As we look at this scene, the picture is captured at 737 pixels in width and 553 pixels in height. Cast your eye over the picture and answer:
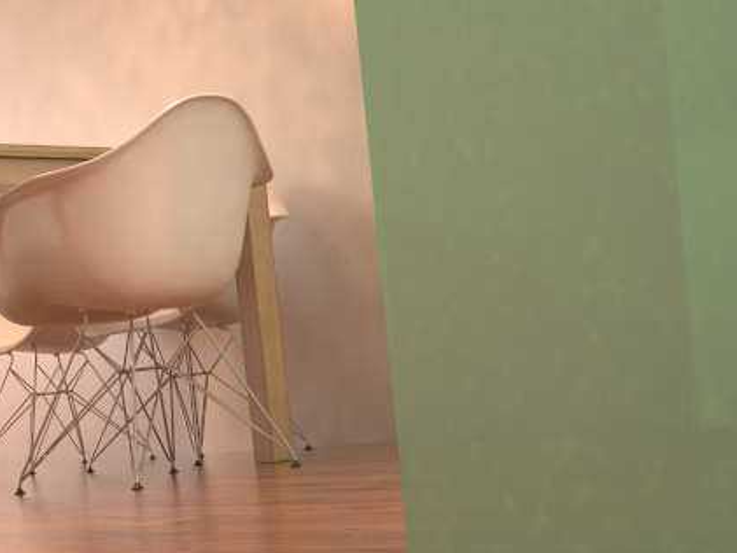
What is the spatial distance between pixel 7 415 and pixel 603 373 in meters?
5.60

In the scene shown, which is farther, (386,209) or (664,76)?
(386,209)

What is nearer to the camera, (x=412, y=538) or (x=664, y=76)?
(x=664, y=76)

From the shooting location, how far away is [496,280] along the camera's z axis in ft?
3.58

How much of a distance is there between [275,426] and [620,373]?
2752 millimetres

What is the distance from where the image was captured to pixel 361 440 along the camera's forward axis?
4879 millimetres

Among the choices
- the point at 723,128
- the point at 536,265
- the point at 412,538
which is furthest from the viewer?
the point at 412,538

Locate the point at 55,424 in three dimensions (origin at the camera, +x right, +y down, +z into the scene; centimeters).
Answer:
(-125, 59, 611)

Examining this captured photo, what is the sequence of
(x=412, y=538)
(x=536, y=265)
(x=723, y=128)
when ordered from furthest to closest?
(x=412, y=538)
(x=536, y=265)
(x=723, y=128)

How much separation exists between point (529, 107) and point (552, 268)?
0.11m

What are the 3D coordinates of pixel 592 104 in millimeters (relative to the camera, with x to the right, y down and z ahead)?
(143, -109, 1032)

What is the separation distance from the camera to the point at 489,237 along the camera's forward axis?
1.09 metres

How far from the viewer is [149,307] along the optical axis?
3604 millimetres

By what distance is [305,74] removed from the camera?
16.5 feet

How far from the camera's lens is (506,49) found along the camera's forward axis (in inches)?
42.6

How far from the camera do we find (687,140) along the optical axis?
98cm

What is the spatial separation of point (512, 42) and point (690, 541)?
1.16ft

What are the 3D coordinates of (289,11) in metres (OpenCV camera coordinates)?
(-0.26, -0.83, 5.07)

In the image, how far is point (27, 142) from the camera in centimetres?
617

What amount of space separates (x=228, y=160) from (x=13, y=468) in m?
2.79

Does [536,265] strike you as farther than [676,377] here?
Yes

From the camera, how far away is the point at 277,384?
406 cm

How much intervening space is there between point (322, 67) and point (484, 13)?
154 inches
